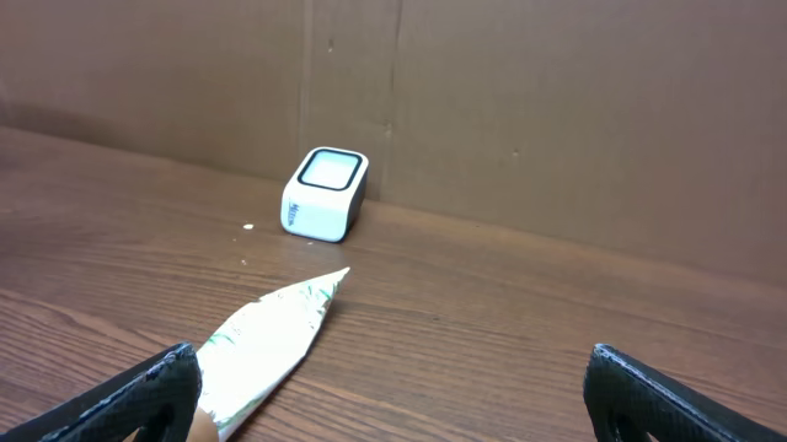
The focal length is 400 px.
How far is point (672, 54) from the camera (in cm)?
49.9
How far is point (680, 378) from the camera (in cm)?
36.7
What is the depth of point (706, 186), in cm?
54.2
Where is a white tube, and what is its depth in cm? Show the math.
Location: (255, 349)
Opposite edges: (238, 310), (296, 365)
Size in the image = √((296 − 238)² + (365 − 310)²) = 80 px
True size ≈ 6.2 cm
Distance from the camera = focal length × true size ÷ size in the image = 400 × 6.2 ÷ 80 = 31.0 cm
